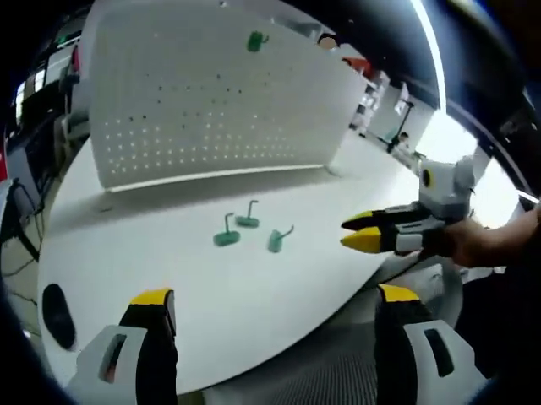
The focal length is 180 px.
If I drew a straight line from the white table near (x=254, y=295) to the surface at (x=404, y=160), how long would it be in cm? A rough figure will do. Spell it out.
Three hundred fifty-two centimetres
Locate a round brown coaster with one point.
Not found
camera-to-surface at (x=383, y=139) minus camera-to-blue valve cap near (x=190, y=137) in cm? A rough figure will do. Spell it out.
No blue valve cap visible
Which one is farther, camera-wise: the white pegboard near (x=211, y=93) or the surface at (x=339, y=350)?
The white pegboard near (x=211, y=93)
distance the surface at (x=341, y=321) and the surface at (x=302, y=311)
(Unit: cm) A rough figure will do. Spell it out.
Seven centimetres
